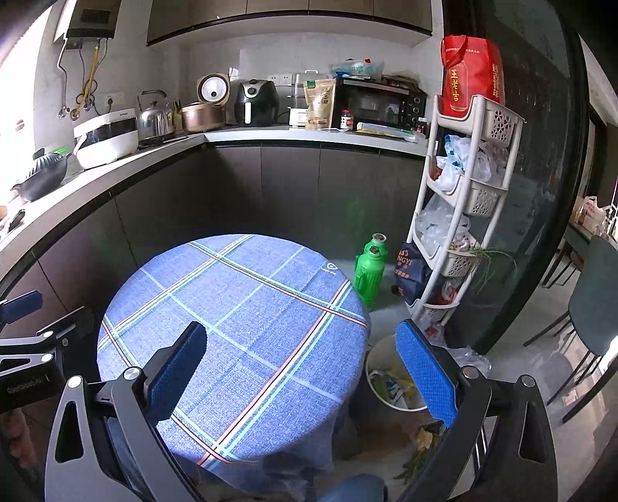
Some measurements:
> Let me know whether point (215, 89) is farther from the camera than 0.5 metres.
yep
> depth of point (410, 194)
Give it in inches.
about 45.4 inches
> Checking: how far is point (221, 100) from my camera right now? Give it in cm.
about 120.8 centimetres
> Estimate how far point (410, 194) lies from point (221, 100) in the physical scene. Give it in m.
about 1.282 metres
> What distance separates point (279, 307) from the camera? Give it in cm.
about 44.7 centimetres
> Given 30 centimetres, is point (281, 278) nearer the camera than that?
nope
